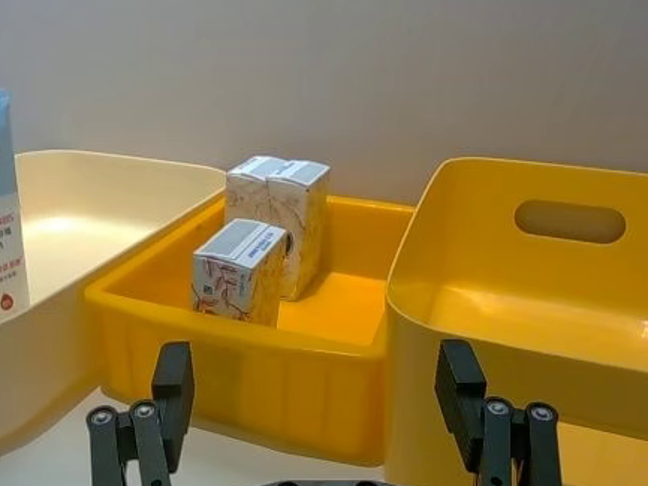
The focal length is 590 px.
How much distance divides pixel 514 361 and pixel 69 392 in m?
0.26

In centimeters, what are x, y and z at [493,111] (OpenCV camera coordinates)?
(13.2, -10.4, 47.3)

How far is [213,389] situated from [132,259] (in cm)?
10.5

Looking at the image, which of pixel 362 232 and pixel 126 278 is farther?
pixel 362 232

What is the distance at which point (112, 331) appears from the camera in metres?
0.33

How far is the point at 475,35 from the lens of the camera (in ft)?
1.50

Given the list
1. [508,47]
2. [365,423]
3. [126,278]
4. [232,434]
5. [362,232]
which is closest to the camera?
[365,423]

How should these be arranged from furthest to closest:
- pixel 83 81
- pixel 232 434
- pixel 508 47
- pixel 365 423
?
pixel 83 81, pixel 508 47, pixel 232 434, pixel 365 423

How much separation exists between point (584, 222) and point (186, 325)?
1.095 feet

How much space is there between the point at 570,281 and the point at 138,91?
1.392ft

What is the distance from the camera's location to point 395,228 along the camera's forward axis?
0.50 metres

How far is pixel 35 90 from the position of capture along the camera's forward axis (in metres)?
0.59

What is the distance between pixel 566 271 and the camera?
0.48 meters

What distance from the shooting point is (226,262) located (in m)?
0.30

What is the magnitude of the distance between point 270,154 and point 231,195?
0.09 m

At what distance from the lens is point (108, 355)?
0.34m

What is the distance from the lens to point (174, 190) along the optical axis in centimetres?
57.7

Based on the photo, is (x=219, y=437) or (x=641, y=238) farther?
(x=641, y=238)

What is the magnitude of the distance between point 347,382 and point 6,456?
188 mm

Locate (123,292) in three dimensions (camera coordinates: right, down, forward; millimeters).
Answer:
(-125, 31, 357)

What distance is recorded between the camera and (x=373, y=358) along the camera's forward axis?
289mm

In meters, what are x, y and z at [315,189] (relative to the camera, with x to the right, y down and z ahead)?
(-0.008, -0.041, 0.455)

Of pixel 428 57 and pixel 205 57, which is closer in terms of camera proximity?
pixel 428 57
